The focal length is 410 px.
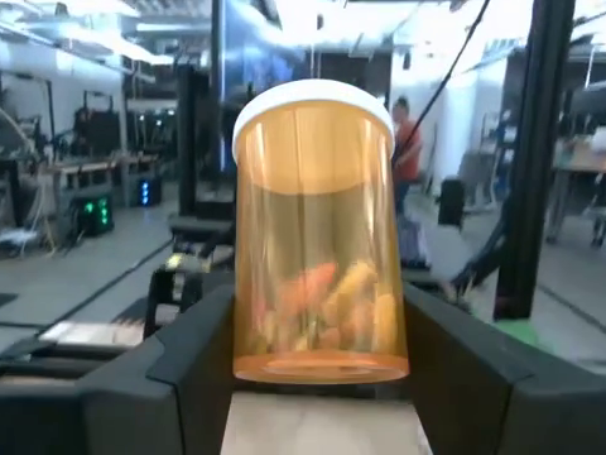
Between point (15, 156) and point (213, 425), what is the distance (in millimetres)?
4403

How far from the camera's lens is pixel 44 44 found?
4.560 m

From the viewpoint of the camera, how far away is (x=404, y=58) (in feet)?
14.277

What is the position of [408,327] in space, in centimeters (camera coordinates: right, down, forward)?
(2.4, 2.3, 9.4)

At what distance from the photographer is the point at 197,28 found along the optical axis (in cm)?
490.8

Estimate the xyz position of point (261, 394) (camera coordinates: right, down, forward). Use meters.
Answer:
(-0.059, 0.238, 0.576)

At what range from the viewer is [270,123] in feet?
0.321

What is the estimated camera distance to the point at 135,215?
5.201 m

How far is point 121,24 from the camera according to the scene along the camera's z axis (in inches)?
188.63

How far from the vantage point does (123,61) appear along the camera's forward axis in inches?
192.12

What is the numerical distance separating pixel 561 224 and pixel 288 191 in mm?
5997

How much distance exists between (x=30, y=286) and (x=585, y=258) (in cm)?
522.8

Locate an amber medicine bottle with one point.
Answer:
[313,234]

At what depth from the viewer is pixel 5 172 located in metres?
3.587

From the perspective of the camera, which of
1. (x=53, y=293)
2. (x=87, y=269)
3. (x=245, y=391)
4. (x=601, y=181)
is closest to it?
(x=245, y=391)

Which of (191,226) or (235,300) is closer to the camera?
(235,300)

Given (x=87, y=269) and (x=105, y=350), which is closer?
(x=105, y=350)

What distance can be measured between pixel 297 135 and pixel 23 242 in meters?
4.448
